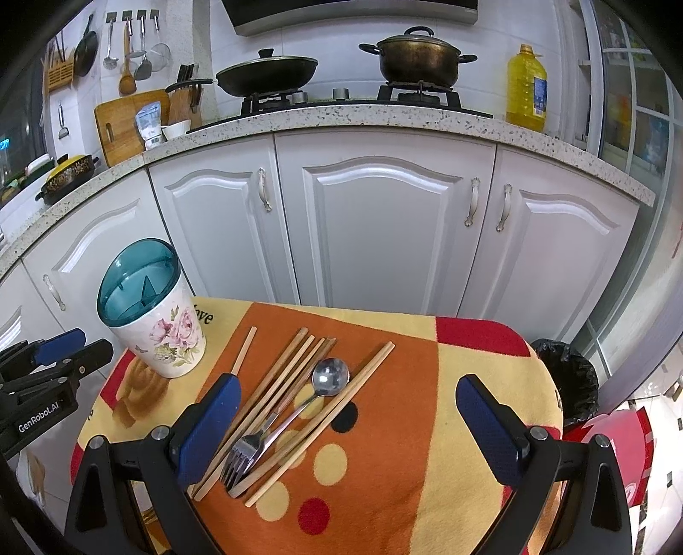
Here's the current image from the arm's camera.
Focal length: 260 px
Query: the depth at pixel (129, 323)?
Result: Pixel (129, 323) is at a depth of 19.7cm.
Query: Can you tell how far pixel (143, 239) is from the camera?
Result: In this image, the depth of pixel (143, 239) is roughly 25.7cm.
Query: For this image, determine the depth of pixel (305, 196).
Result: The distance between the lens and pixel (305, 196) is 54.6cm.
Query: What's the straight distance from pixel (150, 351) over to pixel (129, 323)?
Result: Measured point to point, pixel (150, 351) and pixel (129, 323) are 4.9cm apart.
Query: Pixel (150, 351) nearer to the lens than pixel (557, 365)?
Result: yes
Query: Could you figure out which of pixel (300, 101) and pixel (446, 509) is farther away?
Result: Checking pixel (300, 101) against pixel (446, 509), the farther from the camera turns out to be pixel (300, 101).
